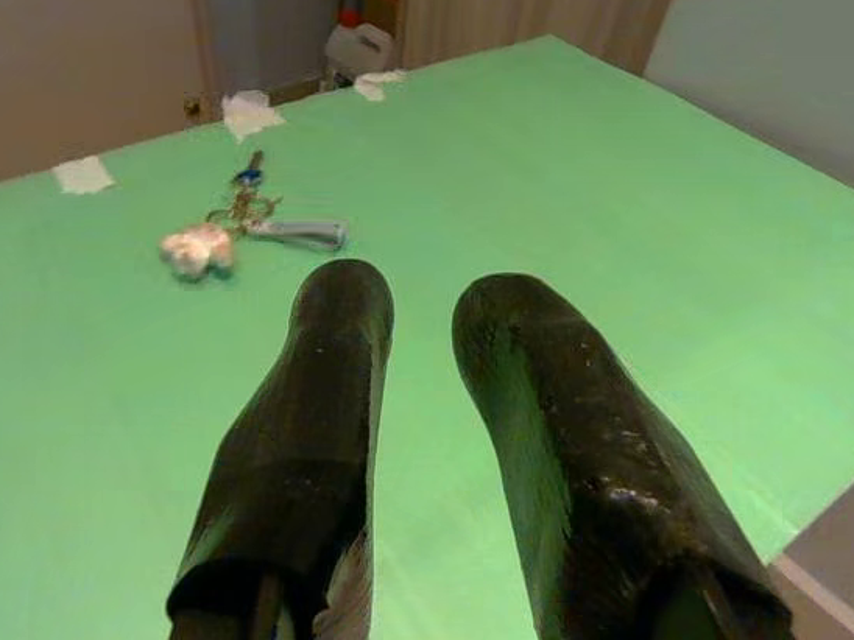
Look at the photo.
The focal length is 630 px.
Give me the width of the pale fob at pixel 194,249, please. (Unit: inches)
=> My estimate is 1.5 inches.
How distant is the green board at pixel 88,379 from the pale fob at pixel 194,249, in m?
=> Close to 0.093 meters.
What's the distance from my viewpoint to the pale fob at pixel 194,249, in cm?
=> Estimated at 37.5 centimeters.
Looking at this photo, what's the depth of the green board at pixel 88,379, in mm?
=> 330 millimeters or so.
